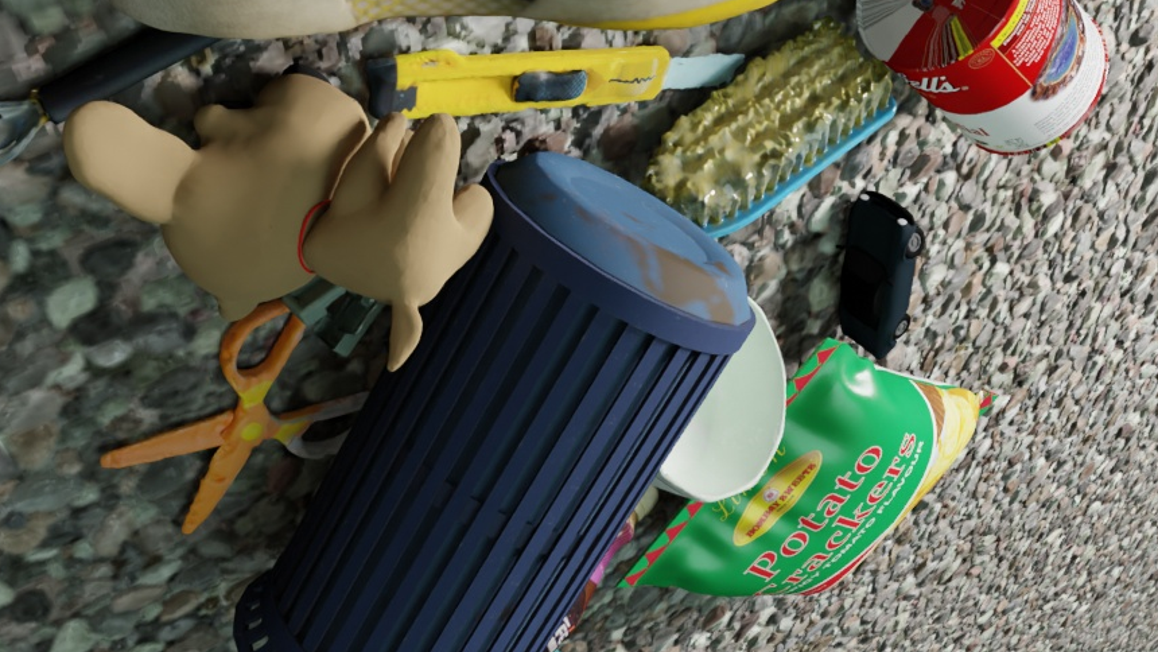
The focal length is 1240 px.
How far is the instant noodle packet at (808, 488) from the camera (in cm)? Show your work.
Edges: (621, 584), (988, 399)
Actual size parallel to the image plane ~ 26.5 cm
Size in the image = sqrt((988 - 621)**2 + (584 - 399)**2) = 411 px
Distance = focal length * actual size / size in the image = 1240 * 26.5 / 411 = 80.0 cm
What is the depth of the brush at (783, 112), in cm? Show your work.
Edges: (666, 202), (867, 56)
Actual size parallel to the image plane ~ 12.1 cm
Size in the image = sqrt((867 - 666)**2 + (202 - 56)**2) = 248 px
Distance = focal length * actual size / size in the image = 1240 * 12.1 / 248 = 60.5 cm
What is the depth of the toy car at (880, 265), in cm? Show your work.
Edges: (895, 201), (865, 350)
Actual size parallel to the image plane ~ 9.0 cm
Size in the image = sqrt((895 - 865)**2 + (350 - 201)**2) = 152 px
Distance = focal length * actual size / size in the image = 1240 * 9.0 / 152 = 73.4 cm
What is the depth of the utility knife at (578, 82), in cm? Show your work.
Edges: (365, 82), (741, 65)
Actual size parallel to the image plane ~ 16.2 cm
Size in the image = sqrt((741 - 365)**2 + (82 - 65)**2) = 376 px
Distance = focal length * actual size / size in the image = 1240 * 16.2 / 376 = 53.4 cm
